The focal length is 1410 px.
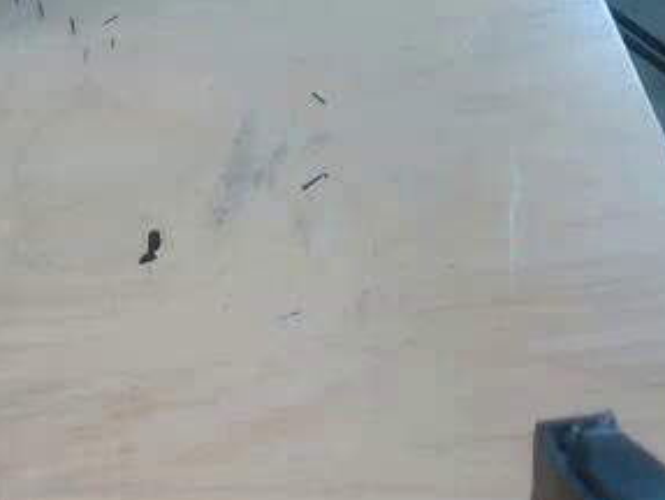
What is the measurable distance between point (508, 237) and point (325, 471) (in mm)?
95

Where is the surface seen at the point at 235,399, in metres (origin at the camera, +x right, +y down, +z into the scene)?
(-0.027, 0.042, 0.398)

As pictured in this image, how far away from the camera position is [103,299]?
0.425 metres

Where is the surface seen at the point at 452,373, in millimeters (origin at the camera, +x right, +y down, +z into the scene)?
(33, 35, 398)

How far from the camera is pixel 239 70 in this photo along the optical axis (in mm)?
483

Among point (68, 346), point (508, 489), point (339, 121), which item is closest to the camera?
point (508, 489)

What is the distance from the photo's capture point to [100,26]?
1.652ft

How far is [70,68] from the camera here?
491 millimetres

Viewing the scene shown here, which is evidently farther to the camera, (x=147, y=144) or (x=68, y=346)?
(x=147, y=144)

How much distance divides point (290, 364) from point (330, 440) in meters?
0.028

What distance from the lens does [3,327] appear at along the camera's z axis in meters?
0.421

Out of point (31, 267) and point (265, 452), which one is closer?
point (265, 452)

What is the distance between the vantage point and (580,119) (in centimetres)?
45.4

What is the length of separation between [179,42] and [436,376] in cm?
16.7

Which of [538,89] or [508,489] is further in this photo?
[538,89]

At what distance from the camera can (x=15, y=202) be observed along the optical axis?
45.4 centimetres

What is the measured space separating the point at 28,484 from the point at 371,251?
12.2 cm

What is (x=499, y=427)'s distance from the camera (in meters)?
0.385

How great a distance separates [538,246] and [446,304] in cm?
3.4

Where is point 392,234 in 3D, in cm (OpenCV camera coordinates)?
(1.8, -0.5, 43.1)

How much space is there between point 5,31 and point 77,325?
0.461 feet

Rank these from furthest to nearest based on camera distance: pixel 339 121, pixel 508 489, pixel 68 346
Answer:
1. pixel 339 121
2. pixel 68 346
3. pixel 508 489

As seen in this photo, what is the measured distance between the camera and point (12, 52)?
500 mm
